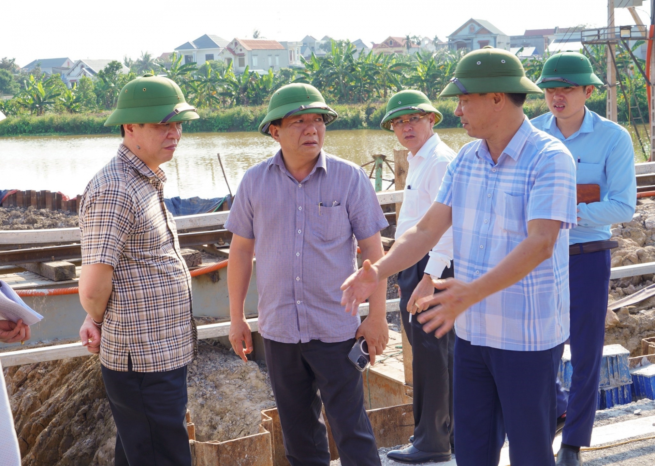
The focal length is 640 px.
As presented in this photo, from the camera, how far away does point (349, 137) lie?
4128cm

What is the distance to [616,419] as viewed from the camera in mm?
3666

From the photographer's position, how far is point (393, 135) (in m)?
41.7

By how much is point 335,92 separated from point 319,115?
49.8m

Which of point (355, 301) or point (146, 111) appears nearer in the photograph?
point (355, 301)

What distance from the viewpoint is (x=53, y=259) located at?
6.54 m

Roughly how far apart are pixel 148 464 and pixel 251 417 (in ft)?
8.14

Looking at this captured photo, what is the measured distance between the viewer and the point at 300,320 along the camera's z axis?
9.09ft

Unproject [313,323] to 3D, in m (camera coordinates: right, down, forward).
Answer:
(-0.06, 0.39, 2.77)

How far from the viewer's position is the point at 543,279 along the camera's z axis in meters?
2.21

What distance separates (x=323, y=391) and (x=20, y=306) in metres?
1.30

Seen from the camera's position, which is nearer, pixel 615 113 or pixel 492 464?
pixel 492 464

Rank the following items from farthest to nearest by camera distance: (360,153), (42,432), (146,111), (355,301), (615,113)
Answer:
(360,153)
(615,113)
(42,432)
(146,111)
(355,301)

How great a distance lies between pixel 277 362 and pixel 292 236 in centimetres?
56

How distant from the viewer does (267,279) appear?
285cm

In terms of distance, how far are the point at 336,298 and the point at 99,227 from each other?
102 cm

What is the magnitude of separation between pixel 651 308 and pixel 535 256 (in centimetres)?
609

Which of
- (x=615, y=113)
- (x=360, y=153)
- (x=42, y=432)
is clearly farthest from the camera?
(x=360, y=153)

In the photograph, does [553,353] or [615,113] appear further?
[615,113]

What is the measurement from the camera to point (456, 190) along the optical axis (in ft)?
7.96

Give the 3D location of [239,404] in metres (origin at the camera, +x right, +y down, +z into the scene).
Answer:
(-0.72, 1.40, 5.27)

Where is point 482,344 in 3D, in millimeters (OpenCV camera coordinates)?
(553, 398, 2293)

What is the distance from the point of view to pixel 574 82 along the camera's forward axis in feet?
9.87
